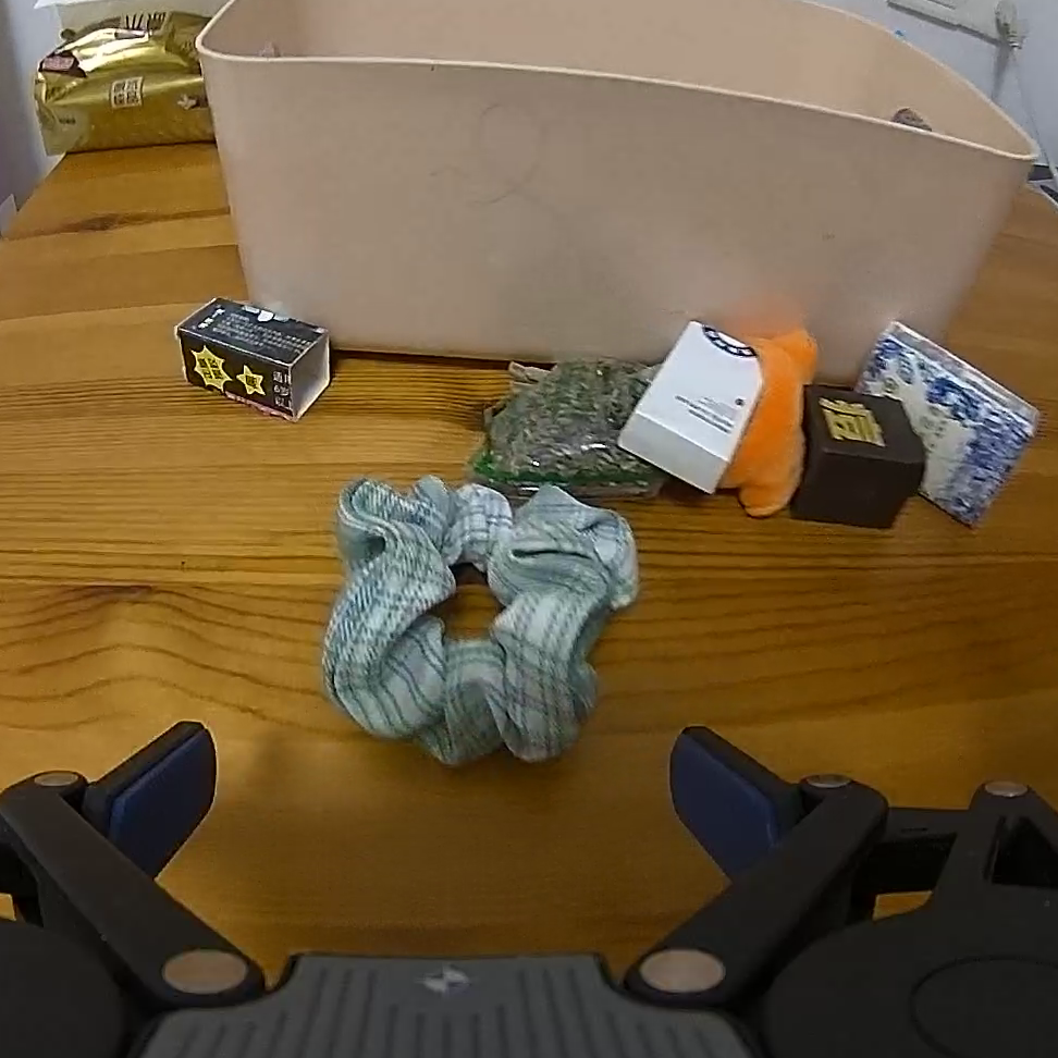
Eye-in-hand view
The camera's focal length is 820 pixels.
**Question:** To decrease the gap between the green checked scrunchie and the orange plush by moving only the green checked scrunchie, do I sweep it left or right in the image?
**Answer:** right

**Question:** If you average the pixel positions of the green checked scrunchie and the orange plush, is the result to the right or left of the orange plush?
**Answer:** left

